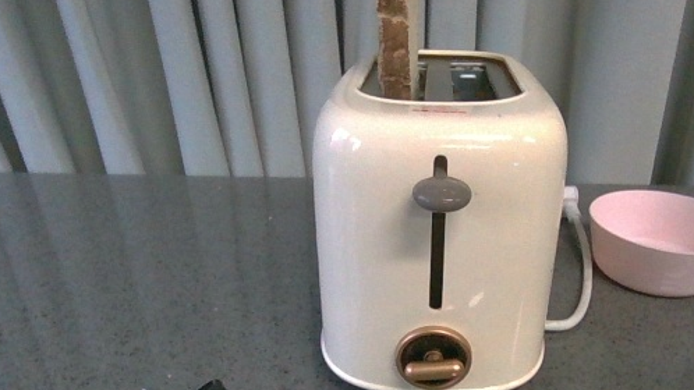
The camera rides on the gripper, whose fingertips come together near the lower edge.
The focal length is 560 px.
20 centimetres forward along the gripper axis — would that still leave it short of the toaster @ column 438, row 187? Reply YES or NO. NO
